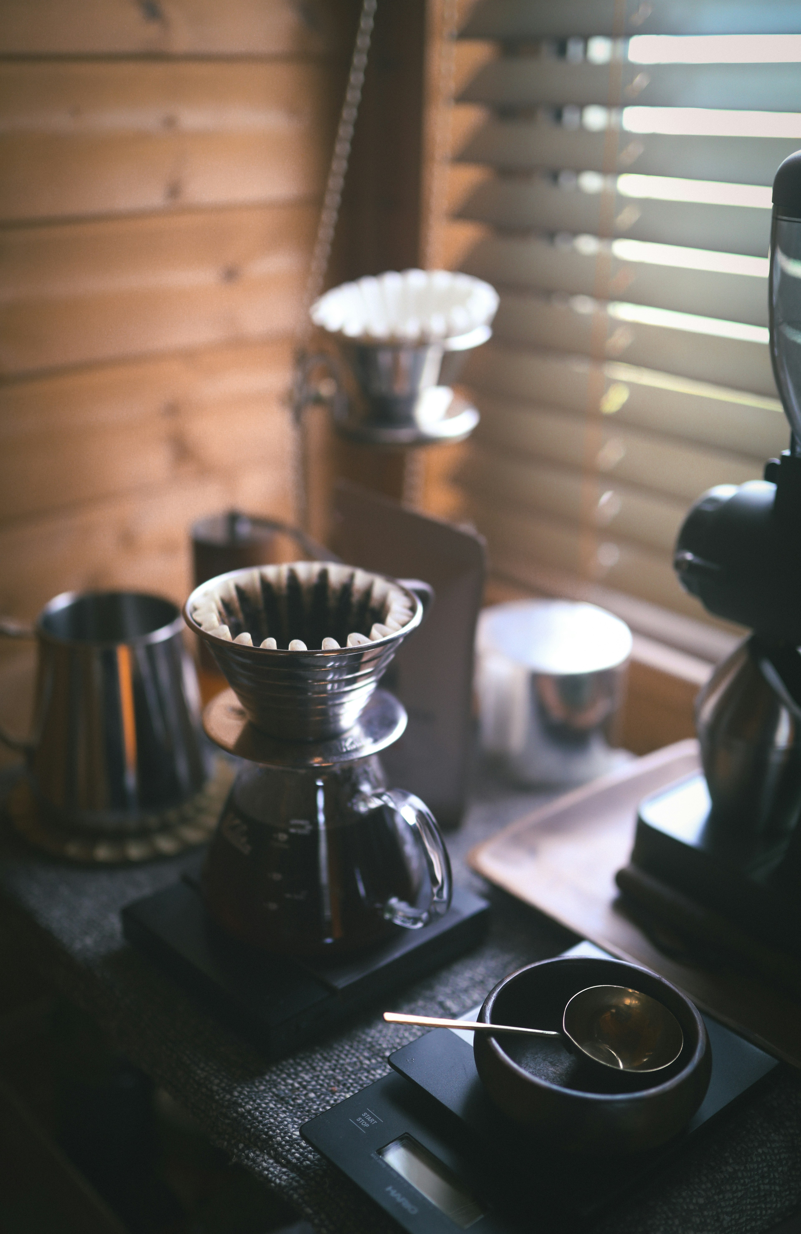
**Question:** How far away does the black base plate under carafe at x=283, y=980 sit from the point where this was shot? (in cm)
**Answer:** It's about 83.3 centimetres away.

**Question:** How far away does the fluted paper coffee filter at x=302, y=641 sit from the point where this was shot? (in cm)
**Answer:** It's about 83.9 centimetres away.

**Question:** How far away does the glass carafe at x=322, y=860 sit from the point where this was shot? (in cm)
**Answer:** It's about 82.2 centimetres away.

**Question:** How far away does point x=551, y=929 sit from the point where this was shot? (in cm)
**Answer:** It's about 92.0 centimetres away.

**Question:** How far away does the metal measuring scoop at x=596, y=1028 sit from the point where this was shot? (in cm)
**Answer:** It's about 77.5 centimetres away.

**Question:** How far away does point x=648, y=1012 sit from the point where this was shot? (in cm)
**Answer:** It's about 77.4 centimetres away.

